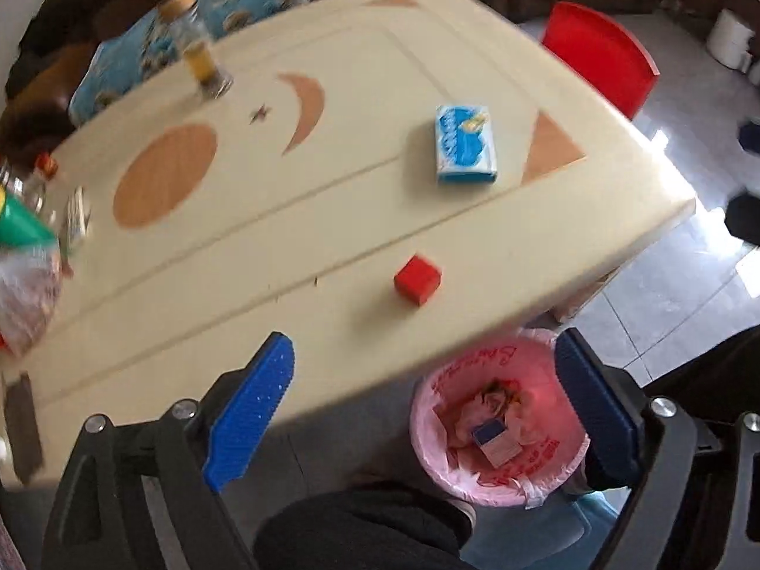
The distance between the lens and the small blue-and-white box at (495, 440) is 0.556 metres.
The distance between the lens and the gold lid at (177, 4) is 0.335 metres.
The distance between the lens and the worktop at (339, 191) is 0.383 metres.
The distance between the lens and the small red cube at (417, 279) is 0.297 metres.
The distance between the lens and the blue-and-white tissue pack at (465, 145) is 0.378 metres.
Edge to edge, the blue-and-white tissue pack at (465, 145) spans 0.063 metres.
